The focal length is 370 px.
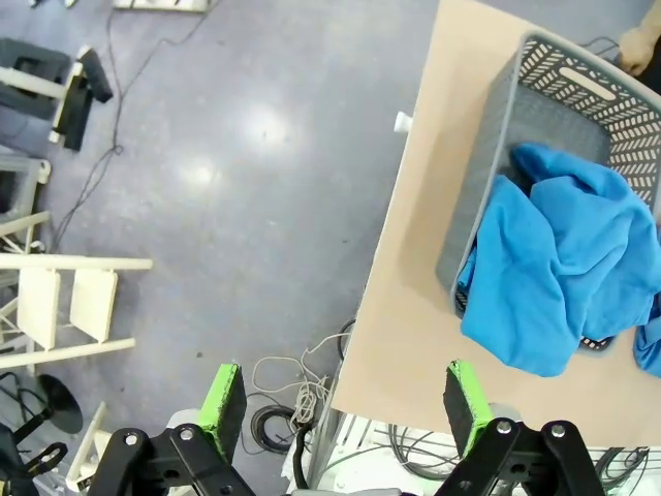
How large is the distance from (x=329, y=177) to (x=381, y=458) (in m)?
0.939

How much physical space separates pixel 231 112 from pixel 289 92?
0.228m

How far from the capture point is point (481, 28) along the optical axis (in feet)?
1.347

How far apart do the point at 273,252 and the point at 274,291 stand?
145 mm

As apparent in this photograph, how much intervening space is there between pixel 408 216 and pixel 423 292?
98mm

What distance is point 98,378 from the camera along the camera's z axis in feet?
4.871

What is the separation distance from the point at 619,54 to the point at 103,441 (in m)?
2.864

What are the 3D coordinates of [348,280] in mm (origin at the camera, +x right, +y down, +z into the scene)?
(60, 111, 1337)

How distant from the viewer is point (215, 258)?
4.484 feet

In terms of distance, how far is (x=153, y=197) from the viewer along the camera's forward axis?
1.359 meters

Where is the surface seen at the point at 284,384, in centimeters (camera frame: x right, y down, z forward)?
(-18.6, 53.3, 140.4)

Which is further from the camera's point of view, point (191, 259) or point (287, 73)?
point (191, 259)

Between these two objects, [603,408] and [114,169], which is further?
[114,169]

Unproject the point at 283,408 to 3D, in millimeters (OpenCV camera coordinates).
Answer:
(-193, 638, 1402)

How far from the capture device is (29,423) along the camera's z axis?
1230mm

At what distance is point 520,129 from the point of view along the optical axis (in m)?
0.420

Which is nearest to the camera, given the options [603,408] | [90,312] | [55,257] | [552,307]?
[552,307]

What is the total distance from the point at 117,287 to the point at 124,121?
2.309ft

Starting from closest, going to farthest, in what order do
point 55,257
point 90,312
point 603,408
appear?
point 603,408, point 55,257, point 90,312

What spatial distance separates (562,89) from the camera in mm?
374

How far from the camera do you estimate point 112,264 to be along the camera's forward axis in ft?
3.944

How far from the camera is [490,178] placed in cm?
31.6
